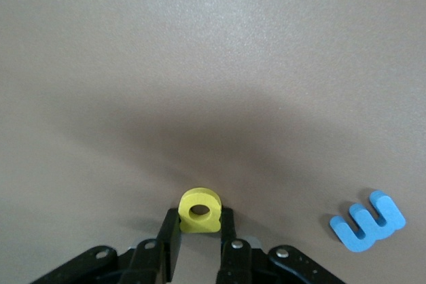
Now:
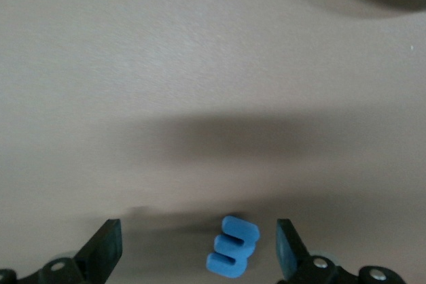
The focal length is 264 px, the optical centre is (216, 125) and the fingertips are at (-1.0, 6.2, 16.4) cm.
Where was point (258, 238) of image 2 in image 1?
[400, 228]
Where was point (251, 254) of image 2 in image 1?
[383, 238]
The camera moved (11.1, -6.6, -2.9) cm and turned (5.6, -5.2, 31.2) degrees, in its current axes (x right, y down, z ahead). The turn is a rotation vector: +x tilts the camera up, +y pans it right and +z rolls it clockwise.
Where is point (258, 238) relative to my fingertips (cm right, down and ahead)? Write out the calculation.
Same point in image 1: (400, 228)
Lens distortion: small
Without the rotation = (400, 228) rotated by (-5.6, 5.2, -31.2) degrees = (480, 136)
Disparity in x = 480 − 258 = 222 px
Pixels from centre = 480 − 216 = 264 px
Depth = (focal length × move right − pixels from centre × move ahead) / disparity = (264 × 11.1 − 264 × (-2.9)) / 222 = (2930.4 − (-765.6)) / 222 = 3696 / 222 = 16.6 cm
Right of the camera = (x − centre x) × depth / focal length = (258 − 216) × 16.6 / 264 = 2.6 cm
Down from the camera = (y − centre y) × depth / focal length = (238 − 125) × 16.6 / 264 = 7.1 cm
Offset = (right, down, depth) − fingertips = (2.6, 7.1, 16.6) − (-1.0, 6.2, 16.4) = (3.6, 0.9, 0.2) cm
Between the fingers? maybe
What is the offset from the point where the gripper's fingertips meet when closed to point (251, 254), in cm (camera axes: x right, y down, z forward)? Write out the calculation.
Same point in image 1: (383, 238)
Lens distortion: small
Without the rotation = (383, 238) rotated by (-5.6, 5.2, -31.2) degrees = (470, 155)
Disparity in x = 470 − 251 = 219 px
Pixels from centre = 470 − 216 = 254 px
Depth = (focal length × move right − pixels from centre × move ahead) / disparity = (264 × 11.1 − 254 × (-2.9)) / 219 = (2930.4 − (-736.6)) / 219 = 3667 / 219 = 16.7 cm
Right of the camera = (x − centre x) × depth / focal length = (251 − 216) × 16.7 / 264 = 2.2 cm
Down from the camera = (y − centre y) × depth / focal length = (254 − 125) × 16.7 / 264 = 8.2 cm
Offset = (right, down, depth) − fingertips = (2.2, 8.2, 16.7) − (-1.0, 6.2, 16.4) = (3.2, 2.0, 0.3) cm
Between the fingers? no
